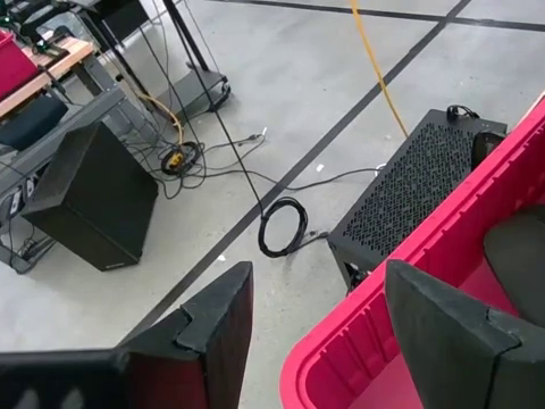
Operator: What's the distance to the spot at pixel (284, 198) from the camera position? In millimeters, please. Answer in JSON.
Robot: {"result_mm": 2003}
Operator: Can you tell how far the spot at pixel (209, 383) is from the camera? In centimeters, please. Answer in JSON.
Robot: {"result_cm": 6.4}
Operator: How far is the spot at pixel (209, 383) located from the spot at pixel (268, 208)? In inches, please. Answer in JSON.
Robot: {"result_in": 75.4}
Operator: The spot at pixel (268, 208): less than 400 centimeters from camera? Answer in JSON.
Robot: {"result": true}
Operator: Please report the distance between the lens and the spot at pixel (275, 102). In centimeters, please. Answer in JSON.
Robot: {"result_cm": 266.3}
